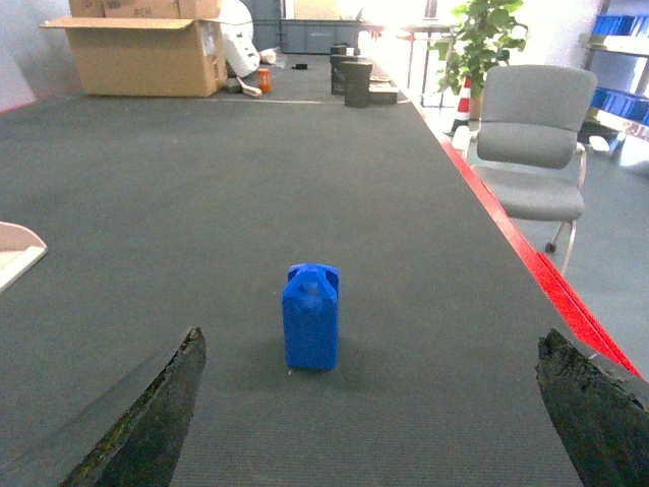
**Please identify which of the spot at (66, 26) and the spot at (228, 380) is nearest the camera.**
spot at (228, 380)

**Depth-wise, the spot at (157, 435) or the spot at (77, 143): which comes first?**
spot at (157, 435)

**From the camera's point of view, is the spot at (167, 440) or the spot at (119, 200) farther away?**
spot at (119, 200)

